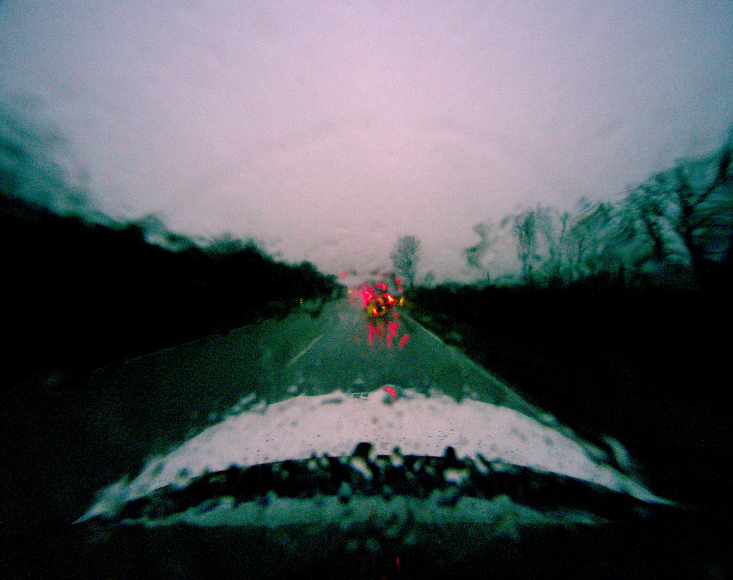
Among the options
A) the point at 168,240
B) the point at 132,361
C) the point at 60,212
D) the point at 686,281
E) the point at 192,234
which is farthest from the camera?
the point at 686,281

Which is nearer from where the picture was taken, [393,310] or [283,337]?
[283,337]

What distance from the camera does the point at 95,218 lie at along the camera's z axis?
1129 centimetres

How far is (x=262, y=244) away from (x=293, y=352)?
20.7 m

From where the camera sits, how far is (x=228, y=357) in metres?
6.41

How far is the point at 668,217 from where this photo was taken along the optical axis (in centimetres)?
3703

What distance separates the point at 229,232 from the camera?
24.3m

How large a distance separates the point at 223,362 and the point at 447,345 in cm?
560

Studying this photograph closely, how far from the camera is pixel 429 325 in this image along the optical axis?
1163 centimetres

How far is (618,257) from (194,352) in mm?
54214

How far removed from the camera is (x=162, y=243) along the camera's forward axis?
51.5 feet

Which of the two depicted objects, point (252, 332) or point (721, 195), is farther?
point (721, 195)

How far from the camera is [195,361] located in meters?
6.11

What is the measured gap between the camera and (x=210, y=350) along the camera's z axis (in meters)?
7.41

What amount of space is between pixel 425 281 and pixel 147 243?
1059 inches

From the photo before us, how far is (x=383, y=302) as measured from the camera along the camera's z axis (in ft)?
53.4

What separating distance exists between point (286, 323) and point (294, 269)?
28625 mm

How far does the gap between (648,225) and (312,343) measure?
45710 mm

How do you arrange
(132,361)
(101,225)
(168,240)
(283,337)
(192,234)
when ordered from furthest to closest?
(192,234), (168,240), (101,225), (283,337), (132,361)

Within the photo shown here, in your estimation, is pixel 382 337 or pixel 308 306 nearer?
pixel 382 337

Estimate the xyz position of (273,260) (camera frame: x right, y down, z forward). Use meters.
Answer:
(-10.09, -2.85, 28.13)

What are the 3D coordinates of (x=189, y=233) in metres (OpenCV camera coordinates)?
(-12.36, -3.70, 18.66)

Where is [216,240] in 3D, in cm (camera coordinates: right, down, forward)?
(-1373, -416, 2423)
